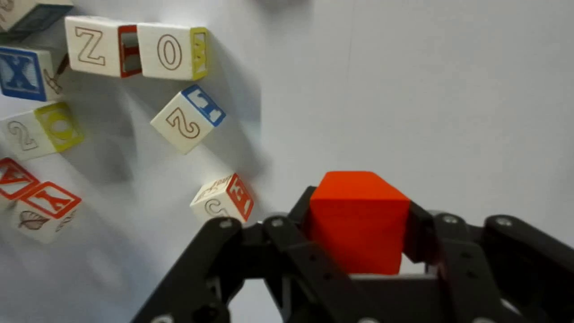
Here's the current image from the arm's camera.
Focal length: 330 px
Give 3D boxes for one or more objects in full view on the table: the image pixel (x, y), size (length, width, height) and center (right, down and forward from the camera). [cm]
1. wooden alphabet block: [167, 51]; [3.3, 3.1, 3.2]; [-6.7, -7.0, 20.7] cm
2. wooden alphabet block: [192, 114]; [3.4, 3.0, 3.2]; [-6.3, -3.1, 22.4] cm

